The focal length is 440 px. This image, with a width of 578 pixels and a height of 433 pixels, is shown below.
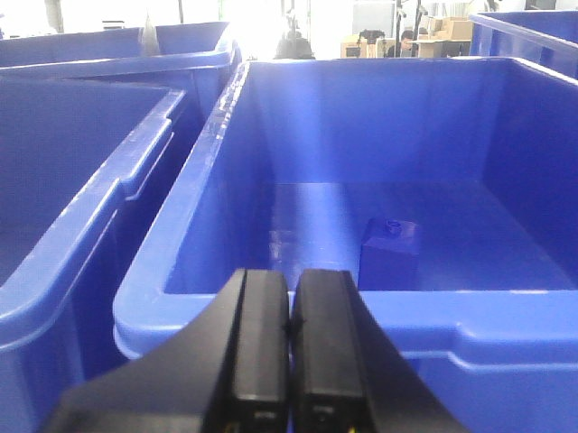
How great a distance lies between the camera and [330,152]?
23.67 inches

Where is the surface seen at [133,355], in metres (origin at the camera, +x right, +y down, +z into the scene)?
(-0.050, 0.055, 0.153)

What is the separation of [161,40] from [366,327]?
0.777 metres

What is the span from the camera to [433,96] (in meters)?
0.568

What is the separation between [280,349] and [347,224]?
17.37 inches

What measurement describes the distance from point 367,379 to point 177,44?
783 millimetres

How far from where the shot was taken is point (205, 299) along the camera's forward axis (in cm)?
15.7

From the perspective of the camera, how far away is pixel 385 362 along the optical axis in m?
0.081

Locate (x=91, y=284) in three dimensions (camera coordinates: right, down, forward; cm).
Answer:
(-8.7, 4.1, 20.9)

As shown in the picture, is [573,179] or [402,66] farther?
[402,66]

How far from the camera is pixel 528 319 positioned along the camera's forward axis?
14.3 cm

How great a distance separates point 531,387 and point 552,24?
1006 mm

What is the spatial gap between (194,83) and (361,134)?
23.3 cm

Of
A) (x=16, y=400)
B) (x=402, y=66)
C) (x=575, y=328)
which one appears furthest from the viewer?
(x=402, y=66)

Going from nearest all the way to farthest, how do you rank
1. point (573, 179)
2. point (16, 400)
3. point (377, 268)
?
1. point (16, 400)
2. point (377, 268)
3. point (573, 179)

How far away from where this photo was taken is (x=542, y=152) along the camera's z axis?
474 mm

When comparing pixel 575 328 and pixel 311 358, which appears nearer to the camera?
pixel 311 358

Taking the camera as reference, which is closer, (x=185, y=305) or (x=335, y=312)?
(x=335, y=312)

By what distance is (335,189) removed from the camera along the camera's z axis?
59.9 centimetres

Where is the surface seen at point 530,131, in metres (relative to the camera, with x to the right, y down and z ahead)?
(0.280, -0.072, 0.497)

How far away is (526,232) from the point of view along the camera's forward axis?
49.6 centimetres

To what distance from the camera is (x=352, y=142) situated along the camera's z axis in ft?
1.950

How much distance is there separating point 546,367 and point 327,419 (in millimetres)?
103
